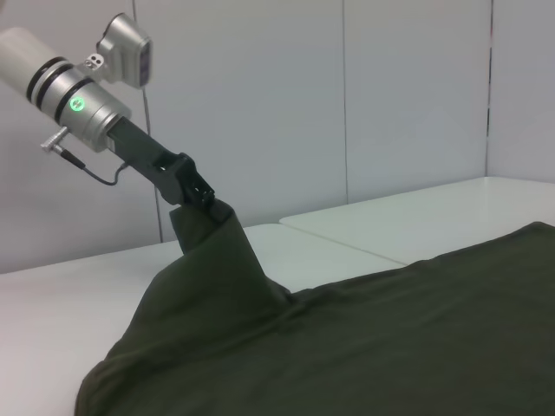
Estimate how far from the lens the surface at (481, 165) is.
That's 1267 mm.
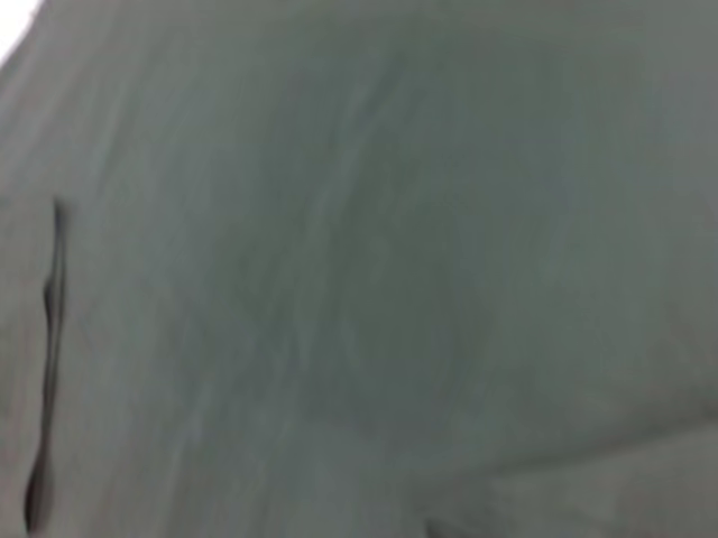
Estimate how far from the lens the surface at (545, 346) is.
That's 285 mm.
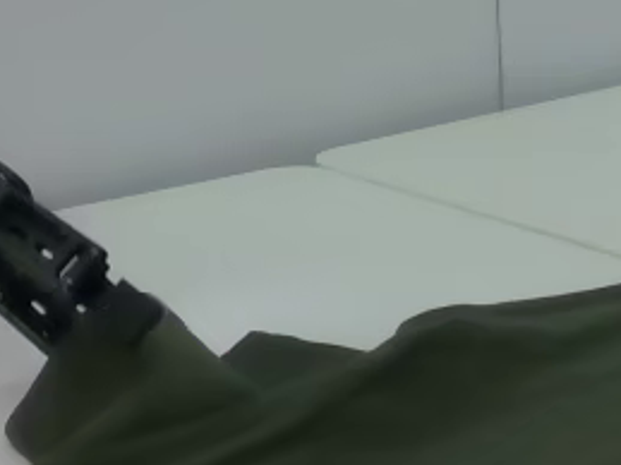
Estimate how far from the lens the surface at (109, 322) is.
That's 545 mm.
